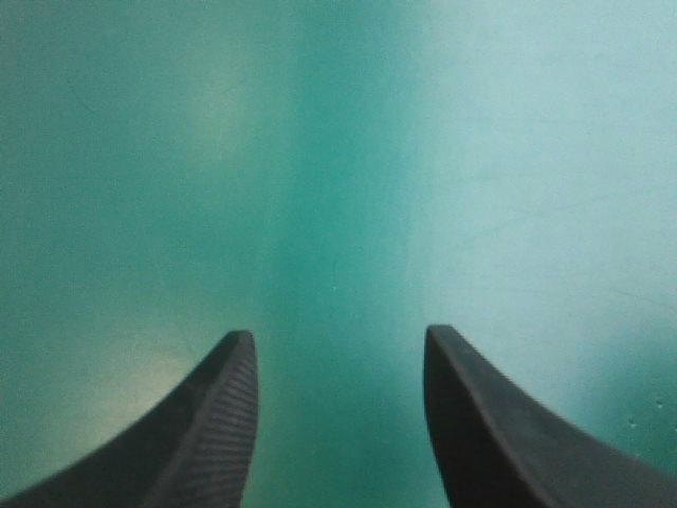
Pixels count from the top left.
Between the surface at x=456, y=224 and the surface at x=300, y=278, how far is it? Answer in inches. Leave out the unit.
2.9
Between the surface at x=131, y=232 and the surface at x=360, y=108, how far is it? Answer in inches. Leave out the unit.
4.9
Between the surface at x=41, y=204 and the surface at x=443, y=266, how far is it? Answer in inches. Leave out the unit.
7.7
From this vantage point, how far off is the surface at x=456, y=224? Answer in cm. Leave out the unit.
23.1
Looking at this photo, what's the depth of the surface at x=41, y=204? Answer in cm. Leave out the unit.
26.0
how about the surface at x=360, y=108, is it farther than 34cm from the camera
No
